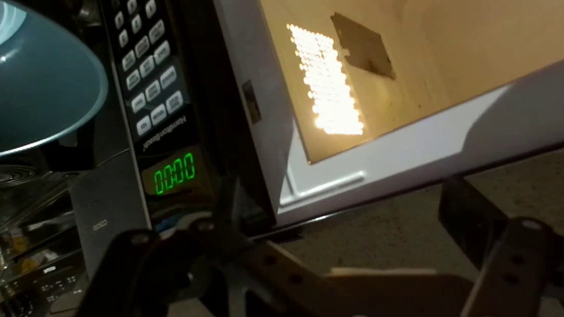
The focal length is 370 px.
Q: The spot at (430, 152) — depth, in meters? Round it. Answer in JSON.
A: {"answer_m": 0.17}
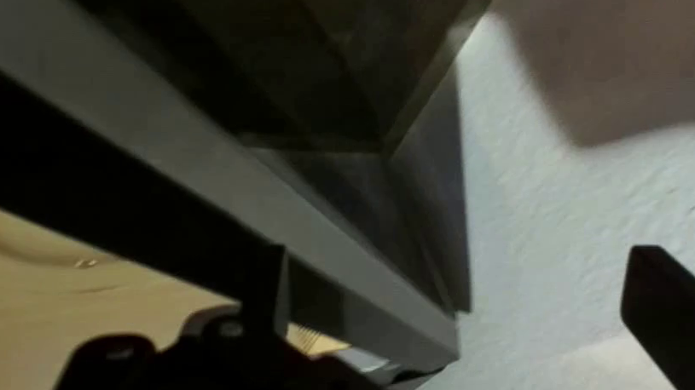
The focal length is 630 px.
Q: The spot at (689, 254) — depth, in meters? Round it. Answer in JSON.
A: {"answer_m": 0.28}
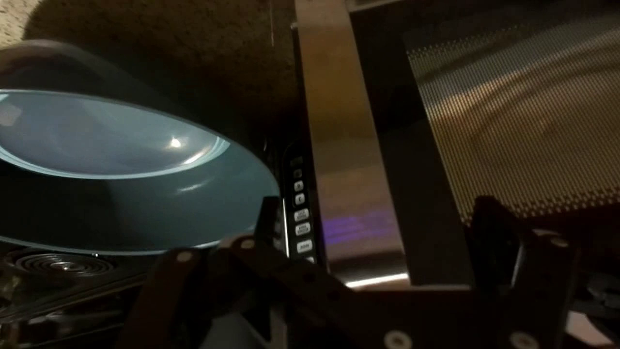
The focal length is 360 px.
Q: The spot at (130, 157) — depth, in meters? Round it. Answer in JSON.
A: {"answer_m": 0.41}
